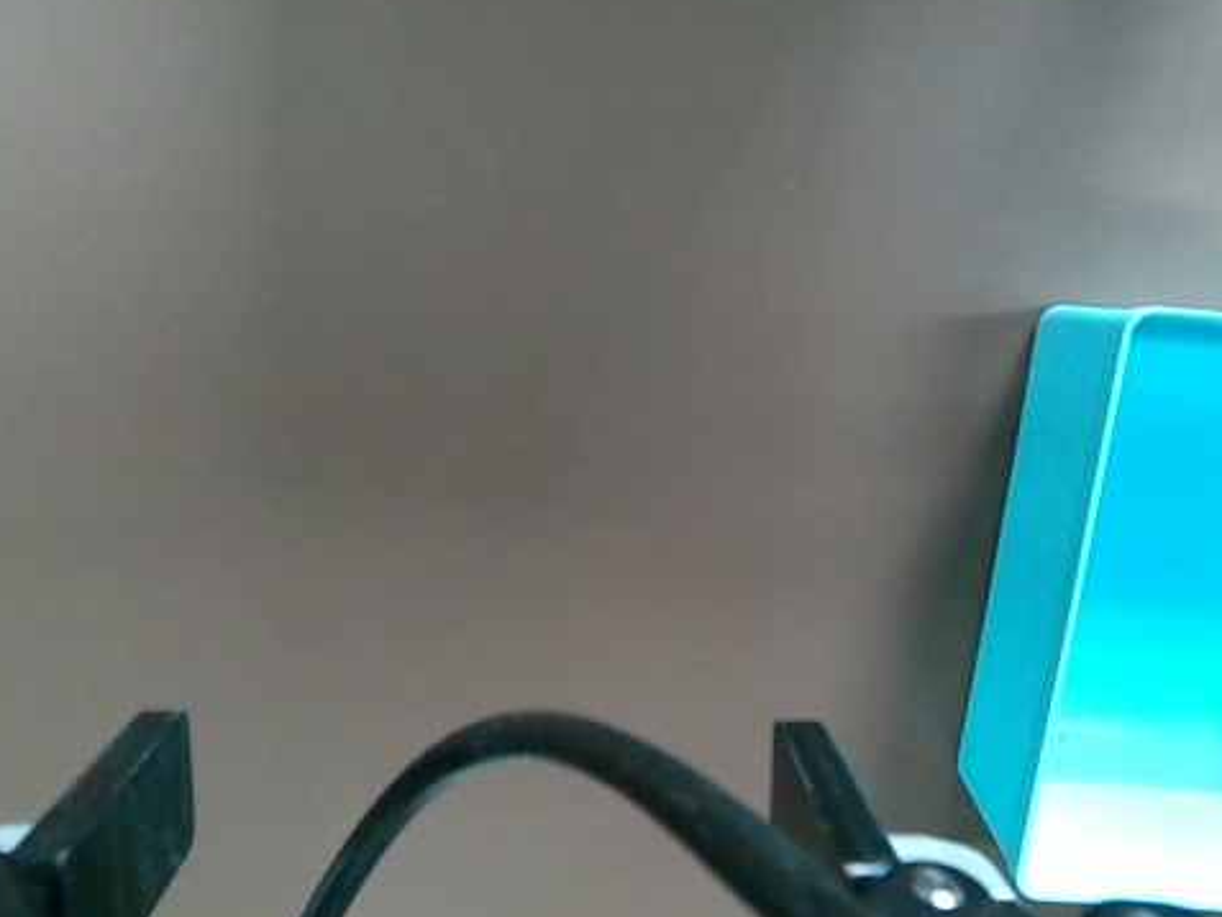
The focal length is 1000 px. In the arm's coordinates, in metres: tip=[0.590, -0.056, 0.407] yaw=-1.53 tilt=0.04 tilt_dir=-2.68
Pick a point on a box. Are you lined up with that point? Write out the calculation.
Box: pixel (1036, 557)
Going straight down, the gripper lands at: (489, 738)
Error right in the image ≈ 0.258 m
Error up in the image ≈ -0.081 m (as if seen from straight overhead; perspective puts the point's pixel above the landing spot)
Image right, in the arm's axes = (cos(yaw), sin(yaw)) = (cos(-1.53), sin(-1.53)) = (0.041, -0.999)
Image up, in the arm's axes = (-sin(yaw), cos(yaw)) = (0.999, 0.041)
Move = error right × image right + error up × image up = 0.258 × (0.041, -0.999) + (-0.081) × (0.999, 0.041) = (-0.070, -0.261) m
New position = tip + move = (0.590, -0.056) + (-0.070, -0.261) = (0.520, -0.317) m
Length of the move = √((-0.070)² + (-0.261)²) = 0.270 m
Lined up (within 0.02 m)? 0.270 ≥ 0.02, so no
